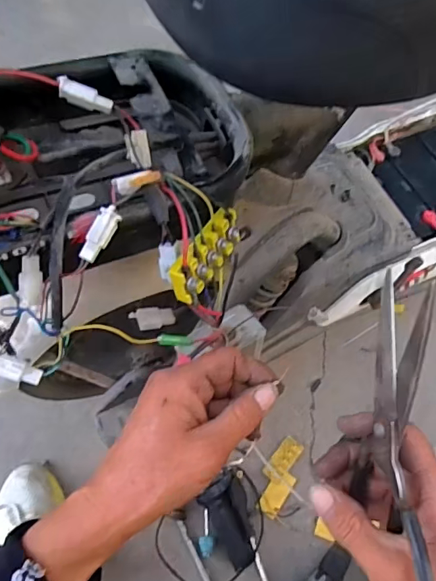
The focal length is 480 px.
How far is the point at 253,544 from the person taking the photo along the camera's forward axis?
759mm

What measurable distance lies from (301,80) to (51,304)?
0.690ft

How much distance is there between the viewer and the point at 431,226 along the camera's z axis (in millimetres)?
698

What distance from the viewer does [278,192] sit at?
1.642ft

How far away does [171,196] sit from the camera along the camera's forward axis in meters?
0.354

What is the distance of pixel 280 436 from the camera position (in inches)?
33.66

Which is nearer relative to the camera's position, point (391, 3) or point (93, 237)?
point (391, 3)

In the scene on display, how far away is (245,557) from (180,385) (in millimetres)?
582

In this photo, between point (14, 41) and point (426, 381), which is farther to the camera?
point (14, 41)

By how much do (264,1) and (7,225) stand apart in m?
0.202

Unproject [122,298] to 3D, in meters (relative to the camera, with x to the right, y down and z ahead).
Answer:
(-0.098, 0.008, 0.504)

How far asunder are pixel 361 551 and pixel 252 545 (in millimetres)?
561

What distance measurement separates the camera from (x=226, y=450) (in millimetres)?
290

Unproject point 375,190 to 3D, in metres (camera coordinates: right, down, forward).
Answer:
(0.231, -0.147, 0.694)

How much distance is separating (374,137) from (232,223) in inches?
19.34

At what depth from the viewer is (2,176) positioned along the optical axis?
43.4 cm

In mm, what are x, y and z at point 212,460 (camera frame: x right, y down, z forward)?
(-3, 101, 282)

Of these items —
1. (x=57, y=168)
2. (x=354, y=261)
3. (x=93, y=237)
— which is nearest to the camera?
(x=93, y=237)

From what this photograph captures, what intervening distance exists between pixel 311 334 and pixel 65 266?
466mm

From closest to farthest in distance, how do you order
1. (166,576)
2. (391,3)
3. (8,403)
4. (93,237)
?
(391,3)
(93,237)
(166,576)
(8,403)

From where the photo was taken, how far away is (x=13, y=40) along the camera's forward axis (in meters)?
1.288

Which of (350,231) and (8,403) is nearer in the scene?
(350,231)

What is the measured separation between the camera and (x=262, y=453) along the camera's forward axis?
32.80 inches
